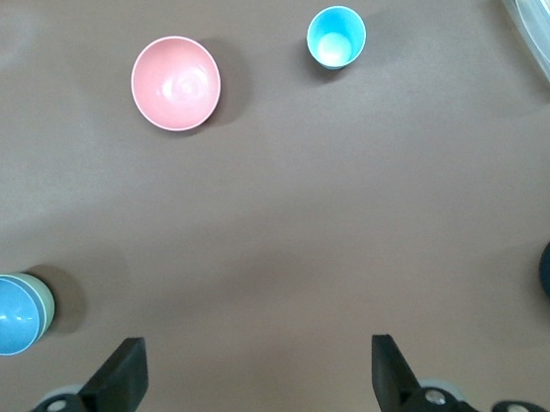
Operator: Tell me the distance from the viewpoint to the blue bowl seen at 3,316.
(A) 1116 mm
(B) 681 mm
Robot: B
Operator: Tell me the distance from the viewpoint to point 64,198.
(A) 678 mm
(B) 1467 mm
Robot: A
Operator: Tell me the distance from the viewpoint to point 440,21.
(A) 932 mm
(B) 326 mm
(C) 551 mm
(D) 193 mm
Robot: C
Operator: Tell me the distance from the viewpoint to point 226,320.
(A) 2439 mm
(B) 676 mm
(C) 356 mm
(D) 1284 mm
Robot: B
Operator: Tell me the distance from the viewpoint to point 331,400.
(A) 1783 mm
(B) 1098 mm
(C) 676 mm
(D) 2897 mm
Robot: C
